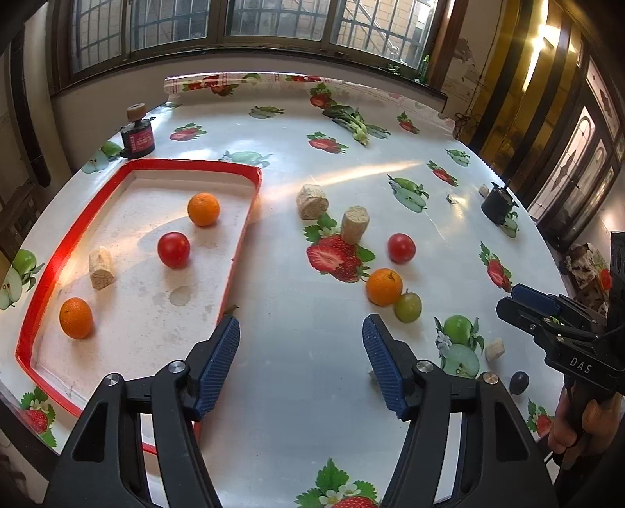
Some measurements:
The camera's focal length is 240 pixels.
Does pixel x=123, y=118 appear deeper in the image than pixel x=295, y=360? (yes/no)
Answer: Yes.
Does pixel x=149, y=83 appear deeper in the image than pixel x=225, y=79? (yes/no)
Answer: Yes.
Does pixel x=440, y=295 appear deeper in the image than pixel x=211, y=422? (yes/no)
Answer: Yes.
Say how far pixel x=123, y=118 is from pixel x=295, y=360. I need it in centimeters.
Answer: Just about 181.1 cm.
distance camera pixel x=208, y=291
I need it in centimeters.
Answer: It's 19.8 cm away.
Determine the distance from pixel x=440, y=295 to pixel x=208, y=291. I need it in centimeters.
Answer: My estimate is 24.0 cm.
